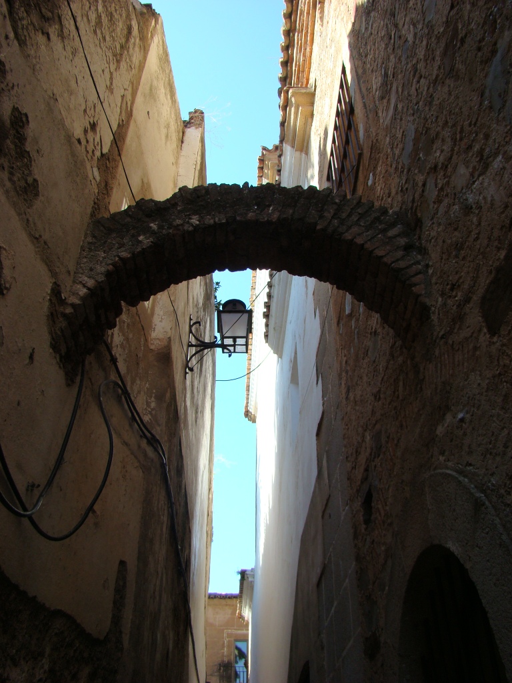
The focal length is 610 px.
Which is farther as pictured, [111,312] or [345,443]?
[345,443]

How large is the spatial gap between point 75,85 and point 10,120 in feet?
2.65

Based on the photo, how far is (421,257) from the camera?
8.13 feet

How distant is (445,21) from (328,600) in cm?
350

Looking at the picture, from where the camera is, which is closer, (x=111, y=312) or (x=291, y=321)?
(x=111, y=312)

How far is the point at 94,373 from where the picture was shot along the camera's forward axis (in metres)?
2.99

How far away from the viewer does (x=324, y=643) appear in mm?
4191

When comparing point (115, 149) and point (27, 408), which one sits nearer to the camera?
point (27, 408)

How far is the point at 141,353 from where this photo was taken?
4.18 meters

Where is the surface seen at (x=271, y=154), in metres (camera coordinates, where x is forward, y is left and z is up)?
(12.63, -0.32, 3.86)

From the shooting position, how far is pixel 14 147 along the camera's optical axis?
2238 mm

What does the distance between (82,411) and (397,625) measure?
1.66m

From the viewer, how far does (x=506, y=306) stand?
1.75 m

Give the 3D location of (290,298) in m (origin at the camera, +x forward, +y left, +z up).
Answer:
(8.94, -0.50, 0.63)

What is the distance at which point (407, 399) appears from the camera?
2615mm

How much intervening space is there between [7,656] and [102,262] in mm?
1577

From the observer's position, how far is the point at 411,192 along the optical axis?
2.63 meters

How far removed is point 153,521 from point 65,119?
269cm

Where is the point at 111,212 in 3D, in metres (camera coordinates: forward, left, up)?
(3.38, 0.80, 0.71)

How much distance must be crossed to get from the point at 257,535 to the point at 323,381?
371 inches

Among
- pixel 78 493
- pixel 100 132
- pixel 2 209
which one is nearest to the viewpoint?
pixel 2 209

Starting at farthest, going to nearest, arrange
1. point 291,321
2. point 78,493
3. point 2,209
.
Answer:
point 291,321 → point 78,493 → point 2,209

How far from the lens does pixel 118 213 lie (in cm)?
293
